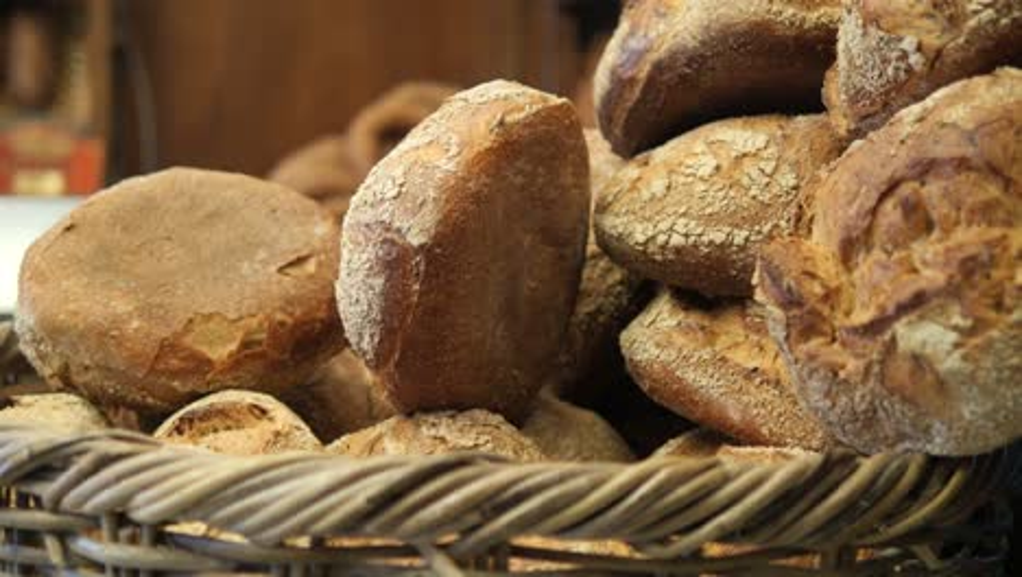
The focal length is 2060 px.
The width of the crusty bread roll at (468, 252) is 20.0 cm.
The distance between the lens and the crusty bread roll at (468, 252) is 119.8 cm.
